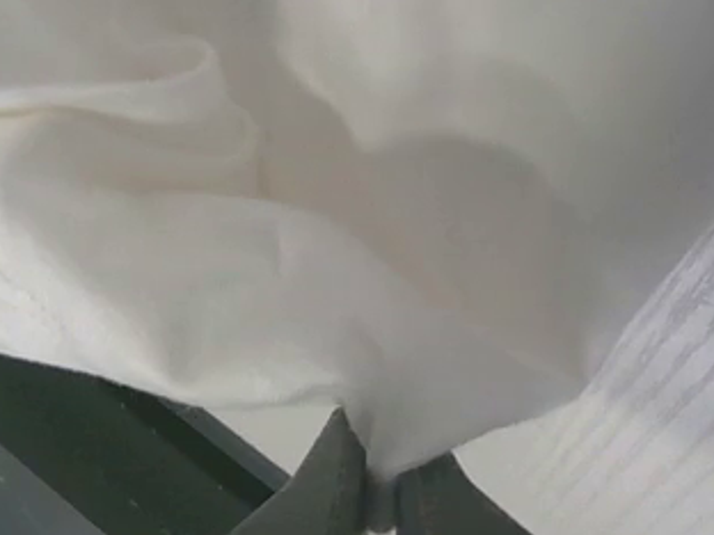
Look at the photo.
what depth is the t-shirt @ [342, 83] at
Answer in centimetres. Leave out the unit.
15.9
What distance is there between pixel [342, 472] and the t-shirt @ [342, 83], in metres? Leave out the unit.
0.077
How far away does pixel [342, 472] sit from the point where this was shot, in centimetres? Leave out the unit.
10.8
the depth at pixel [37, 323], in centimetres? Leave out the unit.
15.7
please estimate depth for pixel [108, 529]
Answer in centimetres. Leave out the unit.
40.5
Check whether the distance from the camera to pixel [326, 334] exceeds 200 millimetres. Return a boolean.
False
